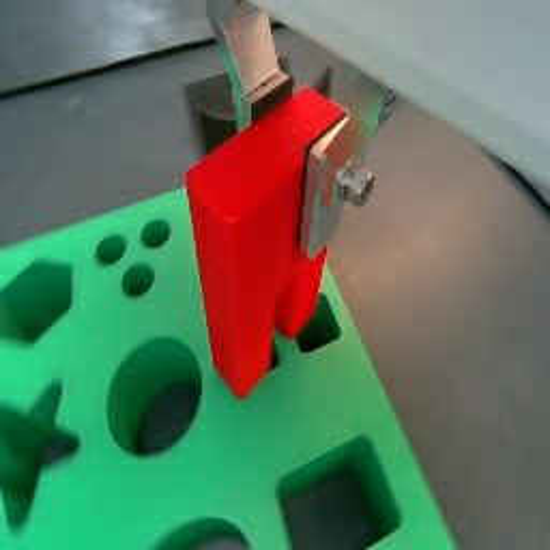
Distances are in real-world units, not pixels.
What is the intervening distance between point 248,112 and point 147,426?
175mm

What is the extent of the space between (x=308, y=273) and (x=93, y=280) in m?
0.147

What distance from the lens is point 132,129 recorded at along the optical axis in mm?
380

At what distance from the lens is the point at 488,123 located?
0.202 ft

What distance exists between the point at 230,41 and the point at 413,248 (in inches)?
8.97

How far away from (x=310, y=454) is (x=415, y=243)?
187mm

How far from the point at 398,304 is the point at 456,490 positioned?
0.340 ft

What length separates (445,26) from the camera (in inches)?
2.36

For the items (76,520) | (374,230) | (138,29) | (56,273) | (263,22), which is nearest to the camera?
(263,22)

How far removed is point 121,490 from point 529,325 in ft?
0.949

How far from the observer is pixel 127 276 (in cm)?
22.7

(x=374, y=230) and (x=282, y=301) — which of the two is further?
(x=374, y=230)

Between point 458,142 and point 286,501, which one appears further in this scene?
point 458,142

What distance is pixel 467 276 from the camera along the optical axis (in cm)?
27.6

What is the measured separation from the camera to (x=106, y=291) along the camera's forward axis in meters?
0.217

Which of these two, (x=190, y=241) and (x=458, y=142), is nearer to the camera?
(x=190, y=241)

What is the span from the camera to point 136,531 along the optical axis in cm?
15.4

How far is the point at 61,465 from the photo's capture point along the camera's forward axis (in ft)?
0.553

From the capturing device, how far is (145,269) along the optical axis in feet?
0.758

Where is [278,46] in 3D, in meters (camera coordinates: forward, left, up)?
(0.458, -0.013, 0.238)

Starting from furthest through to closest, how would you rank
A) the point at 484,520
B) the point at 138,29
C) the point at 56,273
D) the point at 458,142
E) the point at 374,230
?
the point at 138,29
the point at 458,142
the point at 374,230
the point at 56,273
the point at 484,520

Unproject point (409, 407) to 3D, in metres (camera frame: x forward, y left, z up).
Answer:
(0.228, -0.096, -0.066)

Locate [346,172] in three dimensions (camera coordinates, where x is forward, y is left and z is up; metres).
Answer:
(0.111, -0.026, 0.026)
